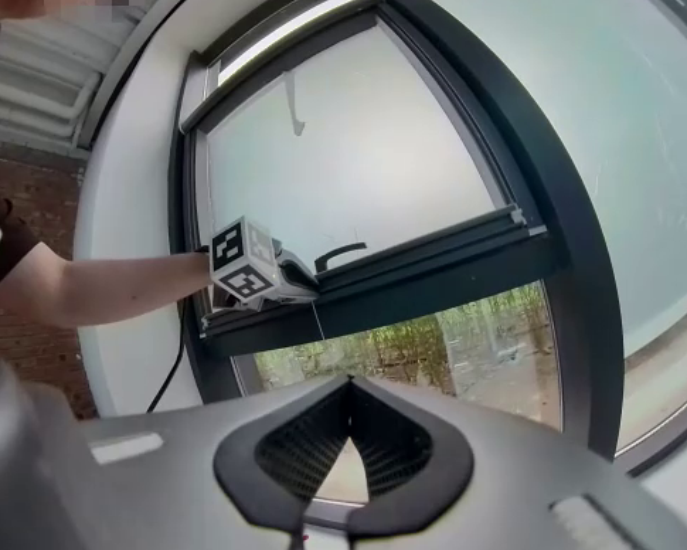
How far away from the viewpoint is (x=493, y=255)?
29.5 cm

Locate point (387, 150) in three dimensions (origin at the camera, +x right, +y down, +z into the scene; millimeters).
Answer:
(97, -278, 432)

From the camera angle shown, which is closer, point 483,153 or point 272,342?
point 483,153

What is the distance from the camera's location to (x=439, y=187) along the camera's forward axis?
39.3 cm

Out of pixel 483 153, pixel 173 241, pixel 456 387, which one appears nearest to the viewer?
pixel 483 153

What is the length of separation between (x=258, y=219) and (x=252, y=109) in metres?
0.417

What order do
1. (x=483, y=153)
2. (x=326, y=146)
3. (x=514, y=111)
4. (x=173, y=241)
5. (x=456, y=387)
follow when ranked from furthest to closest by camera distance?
1. (x=173, y=241)
2. (x=326, y=146)
3. (x=456, y=387)
4. (x=483, y=153)
5. (x=514, y=111)

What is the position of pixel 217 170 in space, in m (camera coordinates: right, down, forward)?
(-0.446, -0.362, 0.650)

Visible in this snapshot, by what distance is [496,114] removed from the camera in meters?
0.259

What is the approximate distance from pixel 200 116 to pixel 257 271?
786 mm

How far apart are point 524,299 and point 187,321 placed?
823 mm

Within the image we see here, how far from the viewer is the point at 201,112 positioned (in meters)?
0.583

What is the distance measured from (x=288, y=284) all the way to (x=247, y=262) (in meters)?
0.099

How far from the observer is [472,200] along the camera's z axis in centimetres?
36.9

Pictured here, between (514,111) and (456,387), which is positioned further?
(456,387)

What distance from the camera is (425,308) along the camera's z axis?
0.342 m

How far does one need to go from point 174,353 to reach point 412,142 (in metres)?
0.809

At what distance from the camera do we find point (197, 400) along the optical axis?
1.642 feet

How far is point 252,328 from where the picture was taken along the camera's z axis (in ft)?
1.562

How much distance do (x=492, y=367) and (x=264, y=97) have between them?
100.7cm

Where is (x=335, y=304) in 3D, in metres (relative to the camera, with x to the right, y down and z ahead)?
(-0.016, 0.055, 0.400)

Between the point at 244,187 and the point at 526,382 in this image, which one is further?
the point at 244,187

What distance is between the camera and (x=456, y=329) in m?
0.398
